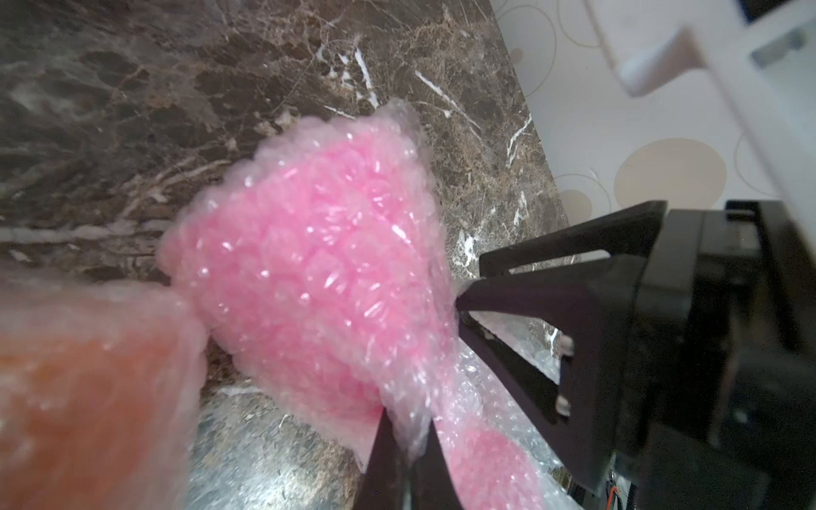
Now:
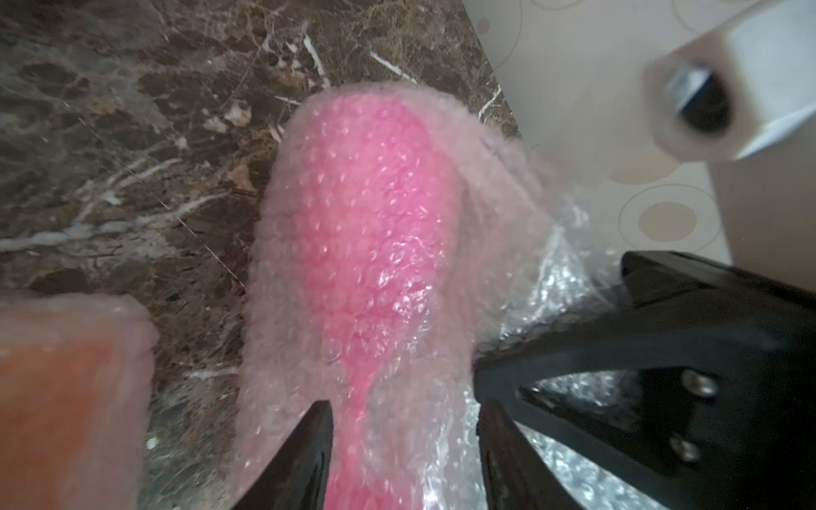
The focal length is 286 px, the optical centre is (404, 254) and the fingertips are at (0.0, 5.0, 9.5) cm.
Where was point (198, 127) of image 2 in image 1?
[249, 130]
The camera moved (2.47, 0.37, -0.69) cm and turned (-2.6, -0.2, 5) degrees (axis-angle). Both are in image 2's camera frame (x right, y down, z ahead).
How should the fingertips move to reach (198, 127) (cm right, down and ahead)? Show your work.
In image 1: (249, 130)
Lens distortion: small
With the camera's turn undone = (249, 130) rotated by (2.6, 0.2, -5) degrees = (236, 129)
Disparity in x = 236 - 198 = 38 px
Pixels from centre = 236 - 404 = -168 px
Depth = (focal length * move right - pixels from centre * move ahead) / disparity = (286 * 2.47 - (-168) * (-0.69)) / 38 = (706.42 - 115.92) / 38 = 590.5 / 38 = 15.5 cm
Right of the camera: about -11.2 cm
Down from the camera: about -6.4 cm
From the fingertips = (right, down, depth) - fingertips = (-11.2, -6.4, 15.5) - (0.0, 5.0, 9.5) = (-11.2, -11.4, 6.0) cm
Between the fingers? no
